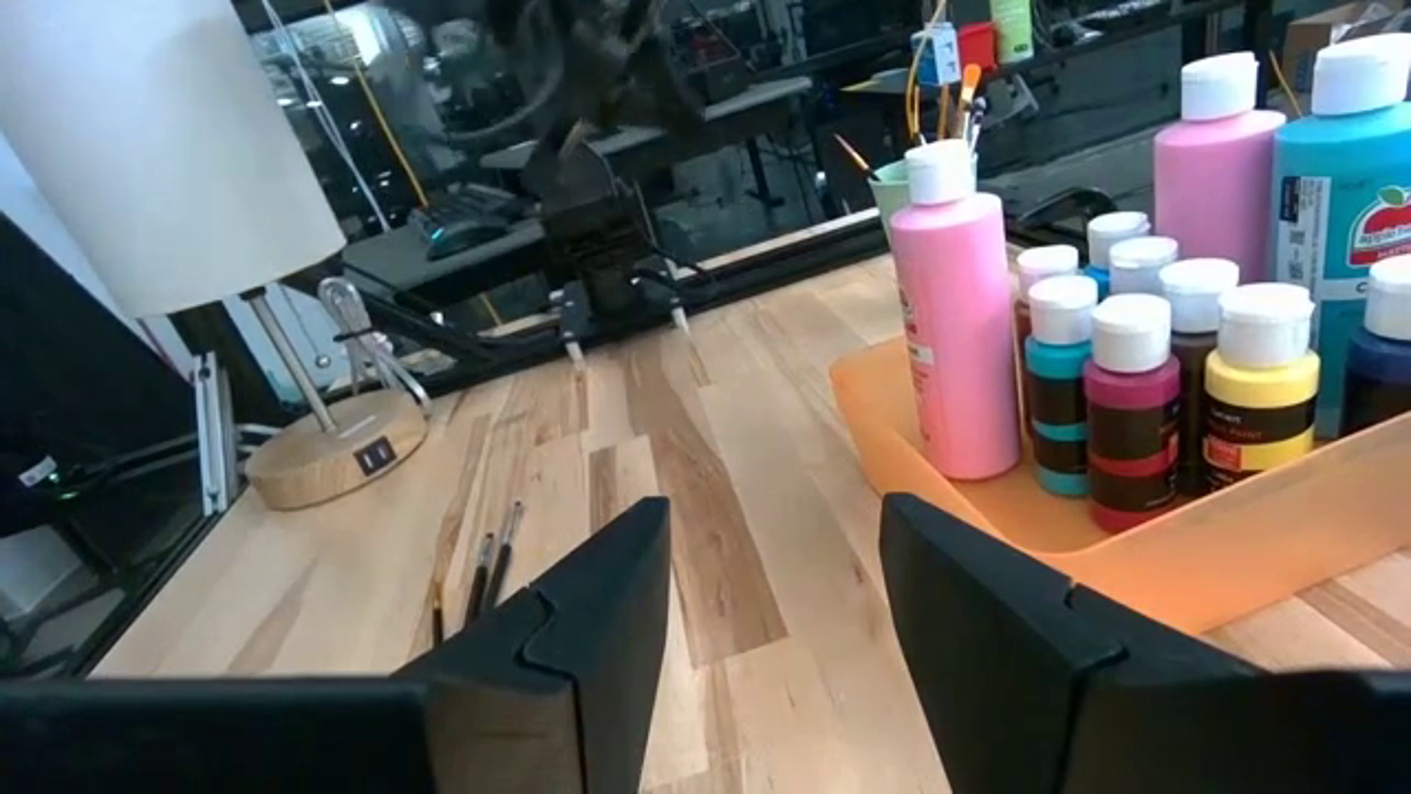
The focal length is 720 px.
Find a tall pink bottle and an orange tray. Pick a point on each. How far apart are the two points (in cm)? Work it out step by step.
Tall pink bottle: pixel (949, 230), depth ≈ 30.5 cm
Orange tray: pixel (1310, 519), depth ≈ 23.7 cm
Difference across the image ≈ 15.1 cm
Depth difference = 30.5 − 23.7 = 6.8 cm
Straight-line distance = √(difference across the image² + depth difference²) = √(15.1² + 6.8²) = 16.6 cm
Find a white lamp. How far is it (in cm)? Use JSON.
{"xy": [144, 124], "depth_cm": 44.7}
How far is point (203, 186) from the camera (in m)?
0.47
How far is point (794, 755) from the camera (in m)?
0.26
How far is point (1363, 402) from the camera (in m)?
0.26
